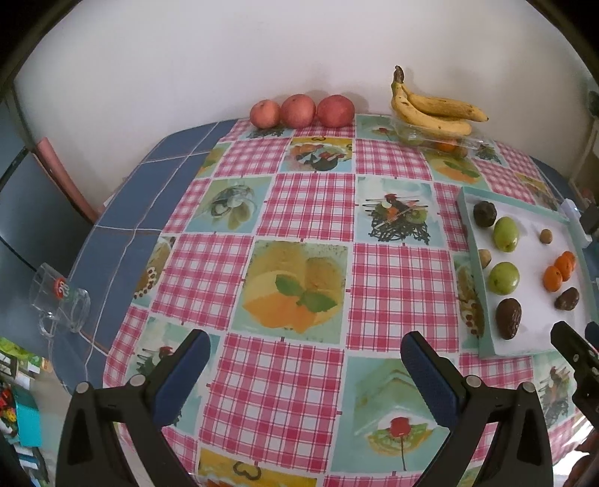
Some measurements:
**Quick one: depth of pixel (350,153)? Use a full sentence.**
Pixel (350,153) is at a depth of 13.9 inches.

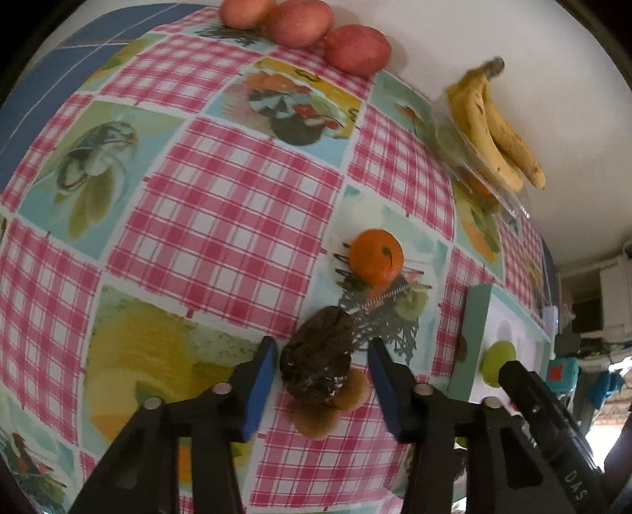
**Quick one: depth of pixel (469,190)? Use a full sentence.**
Pixel (469,190) is at a depth of 10.0 inches.

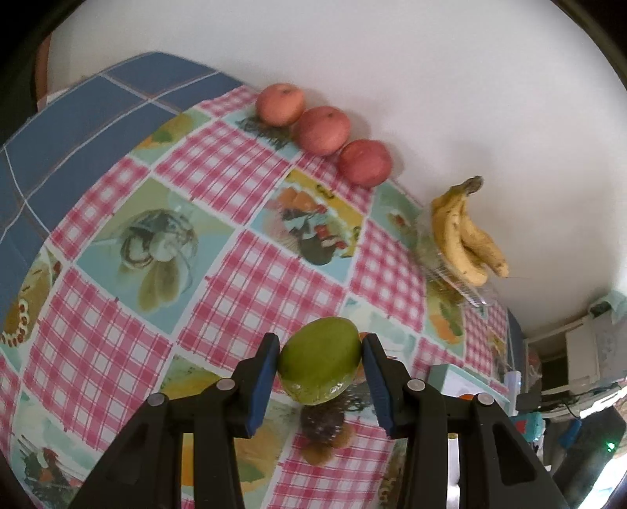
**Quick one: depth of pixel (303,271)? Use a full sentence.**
Pixel (303,271) is at a depth of 9.3 inches.

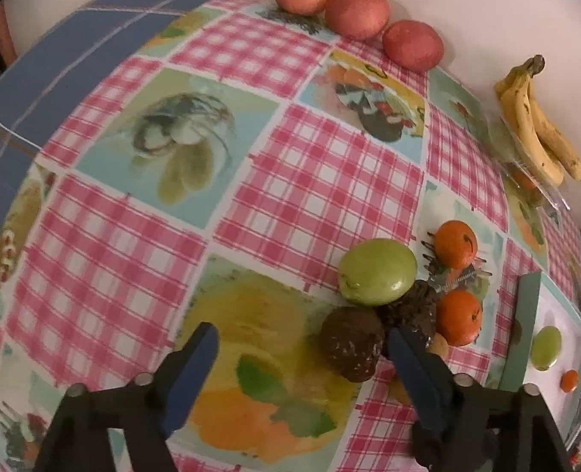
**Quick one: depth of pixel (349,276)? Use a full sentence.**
Pixel (349,276) is at a depth of 5.2 inches.

